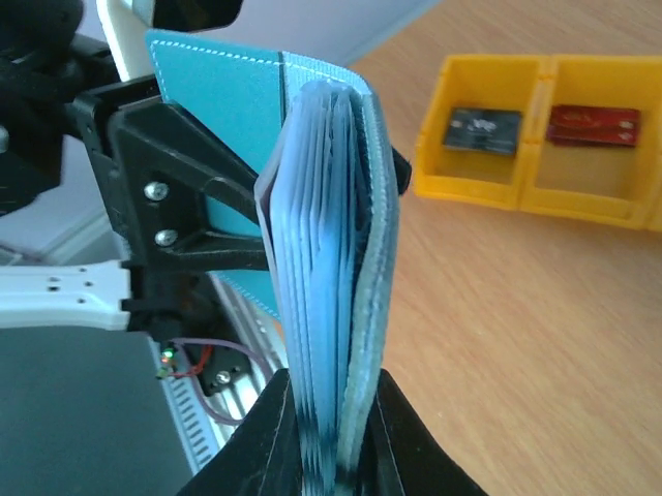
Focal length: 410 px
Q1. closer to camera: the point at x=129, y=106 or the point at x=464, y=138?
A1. The point at x=129, y=106 is closer.

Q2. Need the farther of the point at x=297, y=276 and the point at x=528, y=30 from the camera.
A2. The point at x=528, y=30 lies farther out.

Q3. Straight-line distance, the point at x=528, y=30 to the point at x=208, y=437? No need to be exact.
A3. That's roughly 702 mm.

